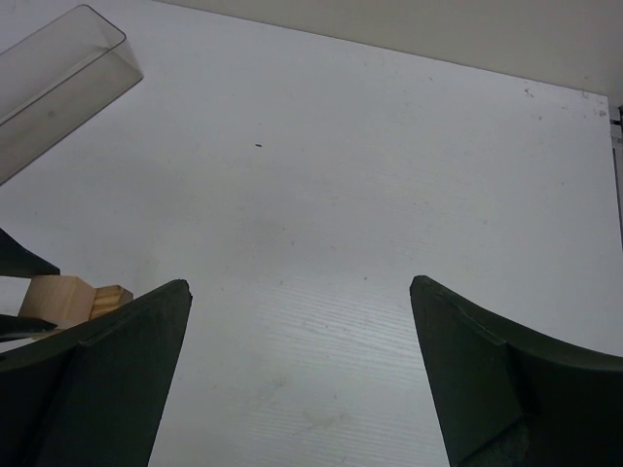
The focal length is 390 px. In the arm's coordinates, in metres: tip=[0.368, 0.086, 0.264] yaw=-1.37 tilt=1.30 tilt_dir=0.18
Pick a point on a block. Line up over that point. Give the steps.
Block: pixel (61, 301)
Going straight down, the gripper lands at: (294, 359)
Error right in the image ≈ -0.153 m
Error up in the image ≈ 0.021 m
Image right, in the arm's axes = (cos(yaw), sin(yaw)) = (cos(-1.37), sin(-1.37)) = (0.199, -0.980)
Image up, in the arm's axes = (-sin(yaw), cos(yaw)) = (0.980, 0.199)
Move = error right × image right + error up × image up = -0.153 × (0.199, -0.980) + 0.021 × (0.980, 0.199) = (-0.010, 0.154) m
Target = tip + move = (0.368, 0.086) + (-0.010, 0.154) = (0.358, 0.240) m
Length of the move = √((-0.010)² + 0.154²) = 0.154 m
Lined up to begin with (within 0.02 m)? 0.154 ≥ 0.02, so no
